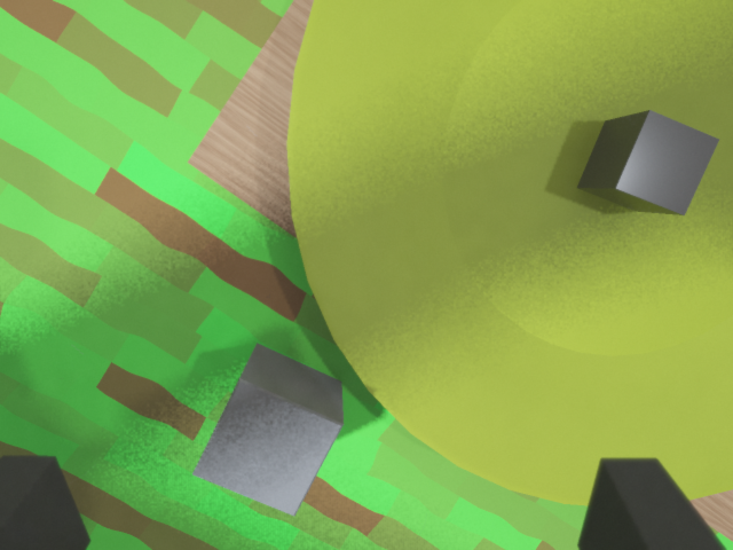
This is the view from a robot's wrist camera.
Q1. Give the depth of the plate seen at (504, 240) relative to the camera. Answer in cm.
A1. 19.1

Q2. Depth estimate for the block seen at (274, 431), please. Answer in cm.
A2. 16.3

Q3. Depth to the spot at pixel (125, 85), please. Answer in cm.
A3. 17.6

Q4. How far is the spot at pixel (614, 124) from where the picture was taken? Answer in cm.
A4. 17.8

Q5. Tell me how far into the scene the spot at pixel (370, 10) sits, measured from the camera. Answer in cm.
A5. 16.0

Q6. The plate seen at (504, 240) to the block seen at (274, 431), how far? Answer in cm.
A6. 11.1

